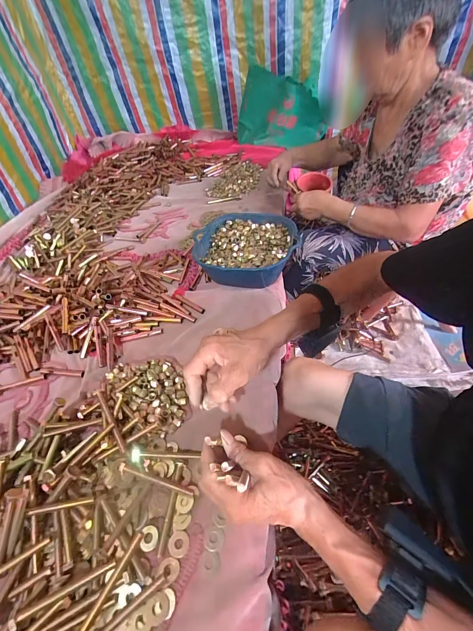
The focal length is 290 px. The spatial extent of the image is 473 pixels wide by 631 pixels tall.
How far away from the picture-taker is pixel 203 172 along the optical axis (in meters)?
1.132

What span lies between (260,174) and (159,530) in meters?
1.083

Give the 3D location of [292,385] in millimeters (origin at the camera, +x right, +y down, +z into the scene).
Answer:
(113, 140, 579)

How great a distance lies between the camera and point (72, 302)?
0.612m

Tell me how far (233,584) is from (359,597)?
0.129 metres

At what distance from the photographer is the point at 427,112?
0.645 m

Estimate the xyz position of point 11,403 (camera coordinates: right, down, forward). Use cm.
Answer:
(-39.4, 15.4, 50.5)

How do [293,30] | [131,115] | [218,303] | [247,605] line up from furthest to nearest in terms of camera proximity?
[131,115]
[293,30]
[218,303]
[247,605]

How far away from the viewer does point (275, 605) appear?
35.8 cm

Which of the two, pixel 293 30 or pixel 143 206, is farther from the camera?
pixel 293 30

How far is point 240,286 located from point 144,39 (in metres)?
1.072

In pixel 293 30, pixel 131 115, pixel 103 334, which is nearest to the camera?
pixel 103 334

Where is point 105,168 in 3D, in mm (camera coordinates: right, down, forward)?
(-511, -573, 1123)

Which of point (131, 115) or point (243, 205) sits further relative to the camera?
point (131, 115)

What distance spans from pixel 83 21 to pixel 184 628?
5.216ft

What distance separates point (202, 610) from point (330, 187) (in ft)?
5.012

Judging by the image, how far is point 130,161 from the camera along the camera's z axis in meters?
1.174

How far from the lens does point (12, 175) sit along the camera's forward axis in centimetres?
102.6

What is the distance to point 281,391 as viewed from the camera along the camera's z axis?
1.931ft

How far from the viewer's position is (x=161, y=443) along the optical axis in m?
0.428

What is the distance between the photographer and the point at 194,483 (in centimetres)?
38.8

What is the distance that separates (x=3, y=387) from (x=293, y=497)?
1.749 ft
